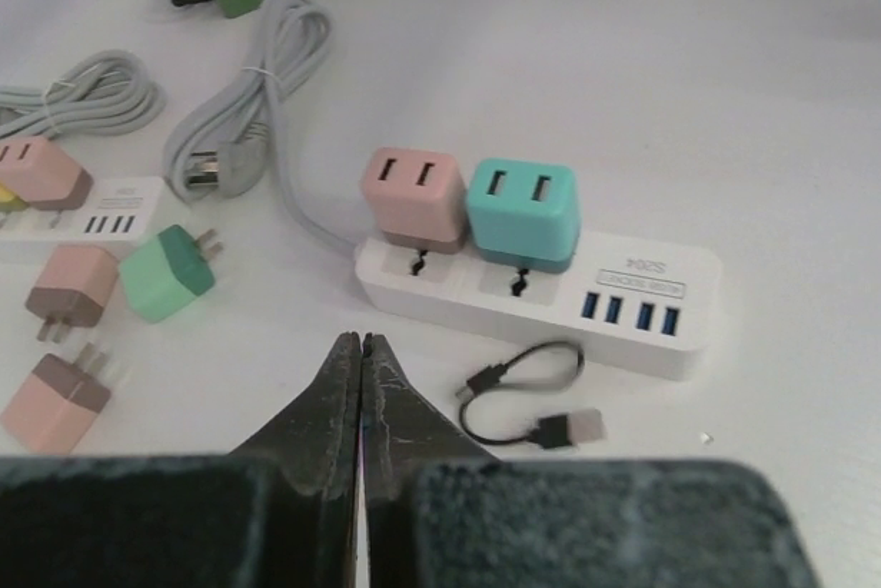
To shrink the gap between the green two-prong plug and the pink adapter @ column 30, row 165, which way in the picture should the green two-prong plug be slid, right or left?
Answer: left
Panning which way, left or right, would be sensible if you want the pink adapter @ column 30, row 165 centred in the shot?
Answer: left
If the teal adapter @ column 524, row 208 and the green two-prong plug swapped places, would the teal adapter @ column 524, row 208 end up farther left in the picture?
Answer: yes
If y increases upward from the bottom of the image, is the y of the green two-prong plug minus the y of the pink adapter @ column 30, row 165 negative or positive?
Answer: negative
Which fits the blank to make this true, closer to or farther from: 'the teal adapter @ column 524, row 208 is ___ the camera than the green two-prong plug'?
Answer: closer to
